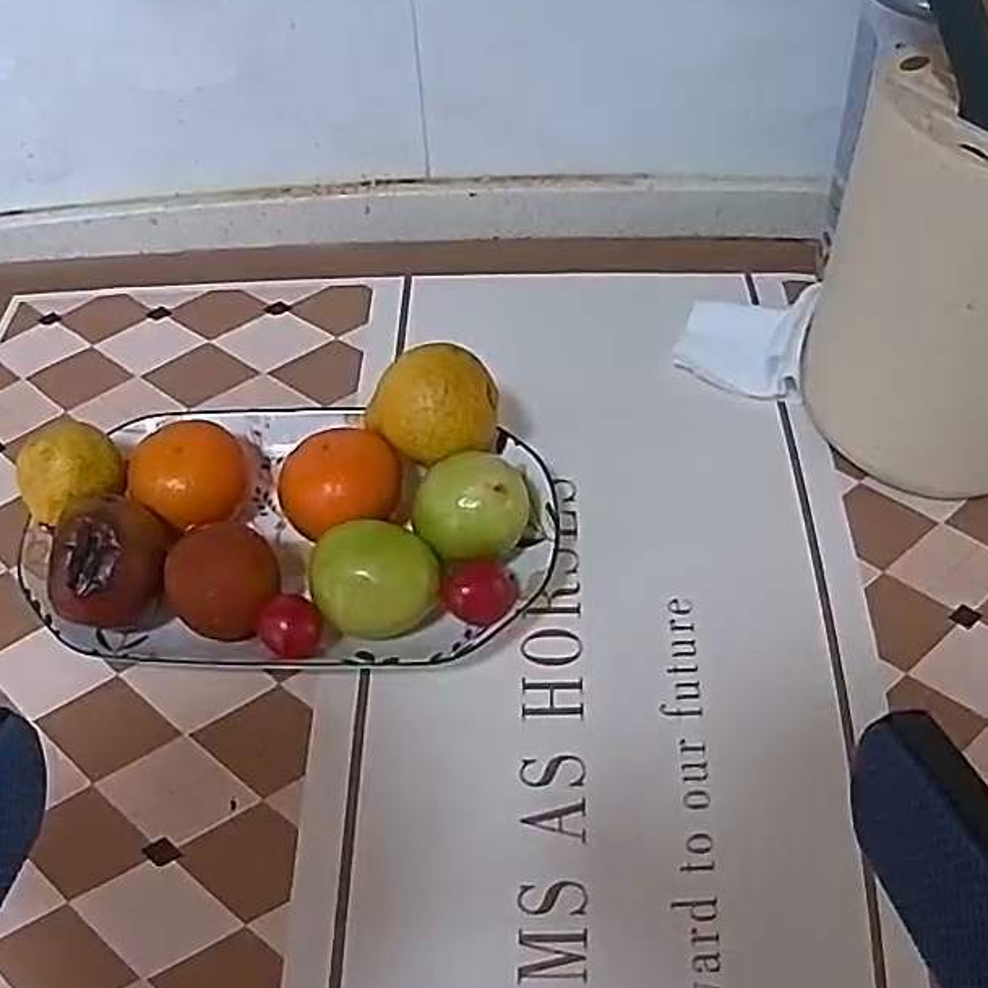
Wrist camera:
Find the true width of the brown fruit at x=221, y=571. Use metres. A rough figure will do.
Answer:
Around 0.05 m, I'd say.
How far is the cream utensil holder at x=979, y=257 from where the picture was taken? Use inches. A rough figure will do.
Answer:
Around 16 in.
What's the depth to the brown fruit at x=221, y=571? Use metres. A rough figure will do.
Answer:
I'd estimate 0.45 m.
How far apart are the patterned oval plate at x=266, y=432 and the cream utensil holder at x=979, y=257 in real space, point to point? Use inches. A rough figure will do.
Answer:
About 15 in, straight-line.
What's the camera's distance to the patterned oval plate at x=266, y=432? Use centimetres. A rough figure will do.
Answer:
Depth: 55 cm.
